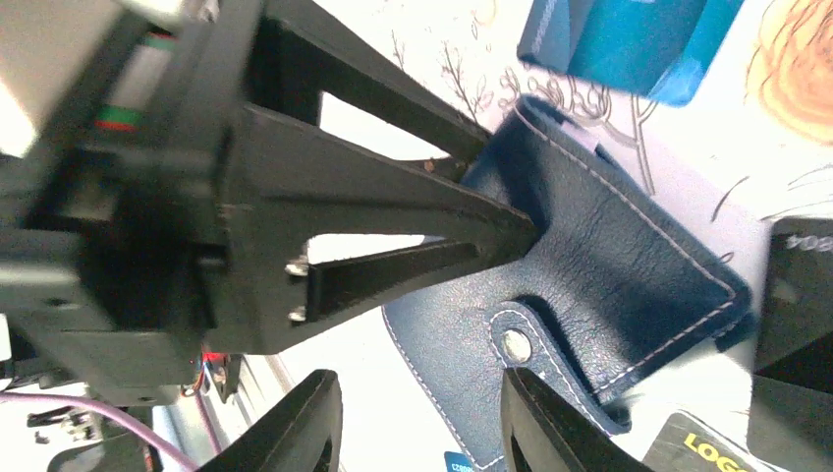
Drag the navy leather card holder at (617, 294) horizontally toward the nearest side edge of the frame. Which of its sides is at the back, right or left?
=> left
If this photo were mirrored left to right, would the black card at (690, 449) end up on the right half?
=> no
